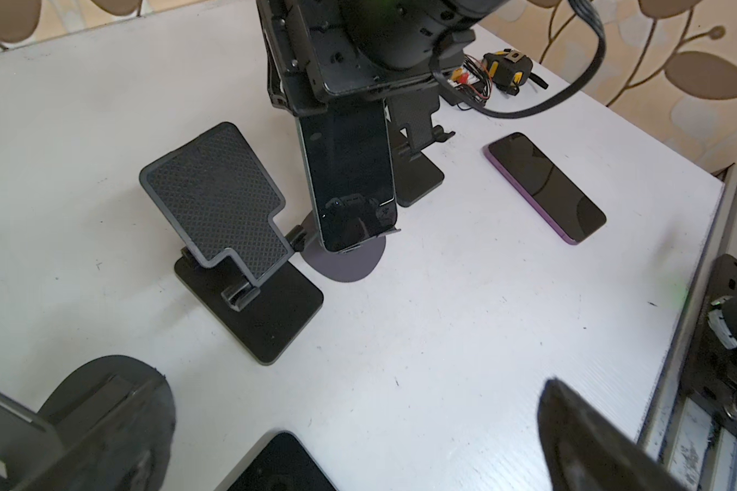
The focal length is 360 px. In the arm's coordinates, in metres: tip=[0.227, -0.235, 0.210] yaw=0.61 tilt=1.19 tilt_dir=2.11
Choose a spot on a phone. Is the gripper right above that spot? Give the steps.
Phone: at (351, 184)
Spot straight below the gripper: (304, 484)
Gap right in the image ≈ 0.016 m
Gap up in the image ≈ 0.164 m
Image right, in the arm's axes = (cos(yaw), sin(yaw)) = (cos(0.61), sin(0.61)) = (0.820, 0.573)
Image up, in the arm's axes = (-sin(yaw), cos(yaw)) = (-0.573, 0.820)
Move = gap right * image right + gap up * image up = 0.016 * (0.820, 0.573) + 0.164 * (-0.573, 0.820) = (-0.081, 0.144) m
New position = tip + move = (0.227, -0.235) + (-0.081, 0.144) = (0.146, -0.091) m
Distance to move = sqrt((-0.081)^2 + 0.144^2) = 0.165 m
Lined up (within 0.02 m)? 0.165 >= 0.02, so no
